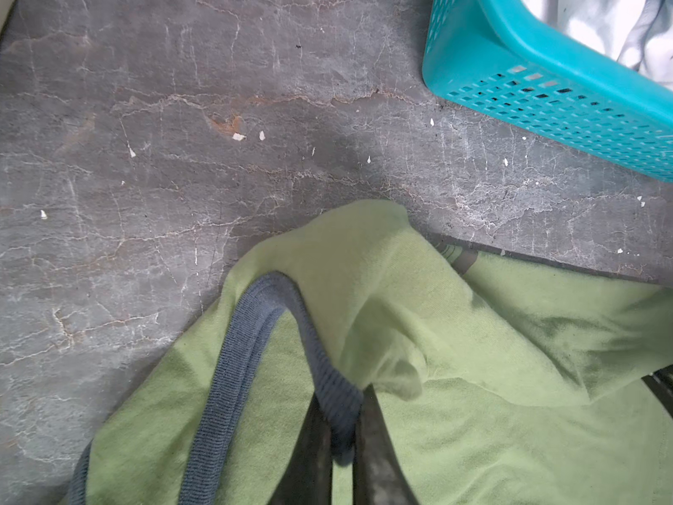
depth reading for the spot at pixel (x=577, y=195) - 241 mm
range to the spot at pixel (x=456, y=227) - 214 mm
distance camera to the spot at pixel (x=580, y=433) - 233 mm
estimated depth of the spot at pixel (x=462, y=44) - 137 mm
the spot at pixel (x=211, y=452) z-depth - 165 mm
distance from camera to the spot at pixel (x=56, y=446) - 163 mm
